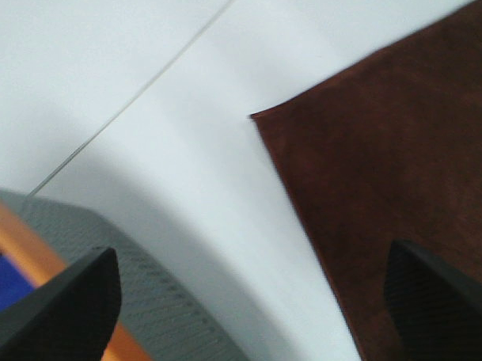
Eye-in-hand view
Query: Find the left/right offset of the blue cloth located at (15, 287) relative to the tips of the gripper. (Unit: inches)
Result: left 9.0 inches
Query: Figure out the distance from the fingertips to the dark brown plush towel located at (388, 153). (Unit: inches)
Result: 11.5 inches
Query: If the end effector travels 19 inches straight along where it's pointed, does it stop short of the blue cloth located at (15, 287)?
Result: no
